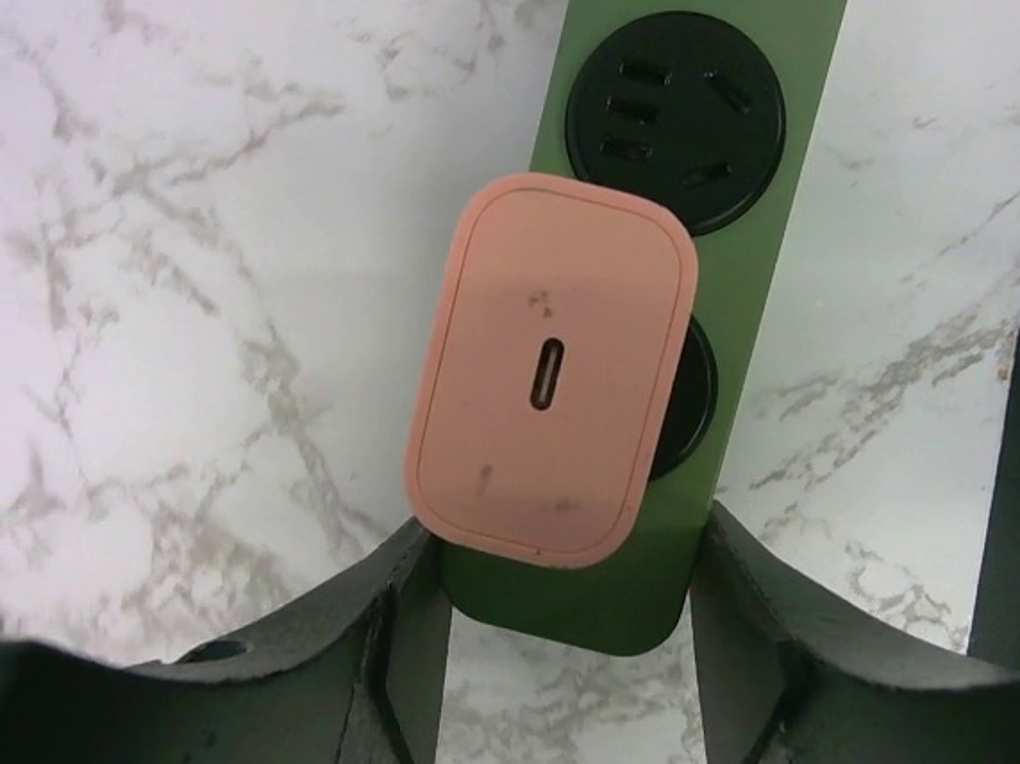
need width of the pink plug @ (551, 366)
about 3.4 cm

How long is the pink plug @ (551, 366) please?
about 5.3 cm

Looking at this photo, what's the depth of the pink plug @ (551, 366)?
about 10.0 cm

